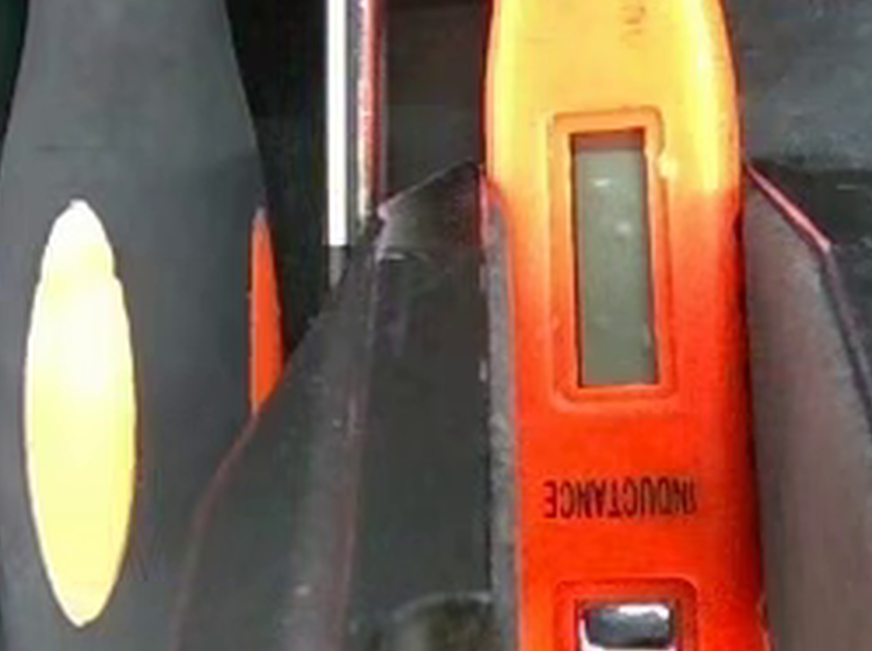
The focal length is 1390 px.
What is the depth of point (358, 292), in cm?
8.3
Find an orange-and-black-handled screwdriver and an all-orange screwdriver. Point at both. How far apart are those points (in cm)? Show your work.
Orange-and-black-handled screwdriver: at (110, 306), depth ≈ 10.6 cm
All-orange screwdriver: at (614, 169), depth ≈ 9.1 cm
Offset in the image plane ≈ 3.9 cm
Depth offset = 10.6 - 9.1 = 1.5 cm
Straight-line distance = sqrt(offset in the image plane^2 + depth offset^2) = sqrt(3.9^2 + 1.5^2) = 4.2 cm
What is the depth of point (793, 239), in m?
0.085
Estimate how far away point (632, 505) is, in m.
0.086
